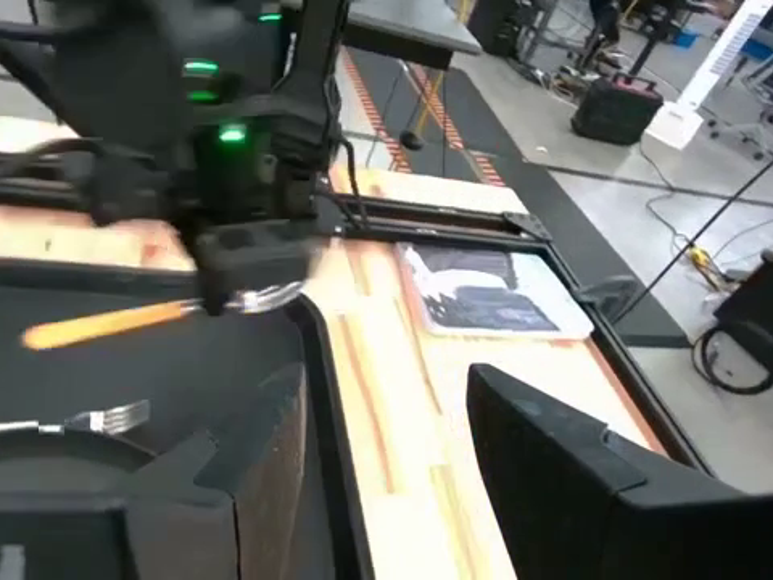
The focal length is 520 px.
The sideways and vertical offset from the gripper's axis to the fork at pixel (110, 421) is 0.191 metres to the left and 0.177 metres down.
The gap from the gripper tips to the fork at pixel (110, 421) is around 0.355 metres.
